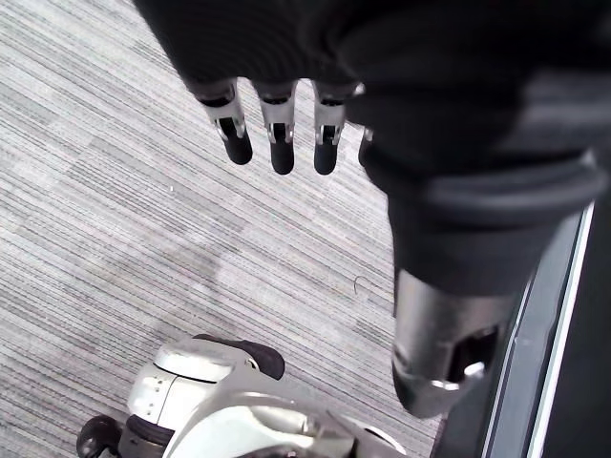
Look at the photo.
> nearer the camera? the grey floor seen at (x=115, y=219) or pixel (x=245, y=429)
pixel (x=245, y=429)
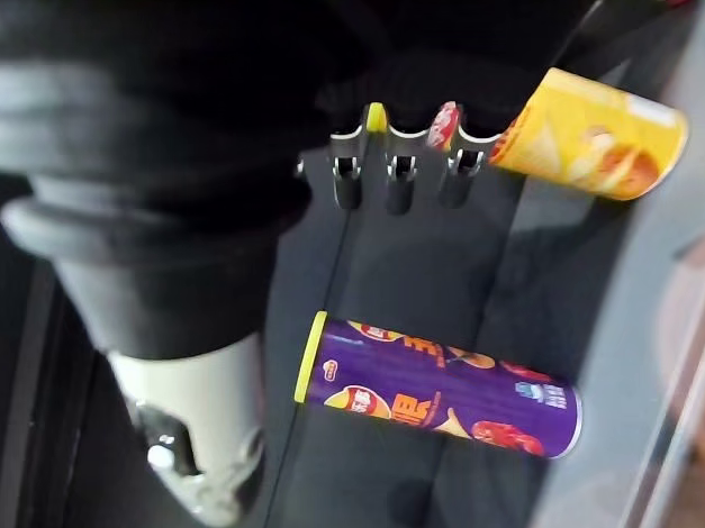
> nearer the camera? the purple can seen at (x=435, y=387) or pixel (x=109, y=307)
pixel (x=109, y=307)
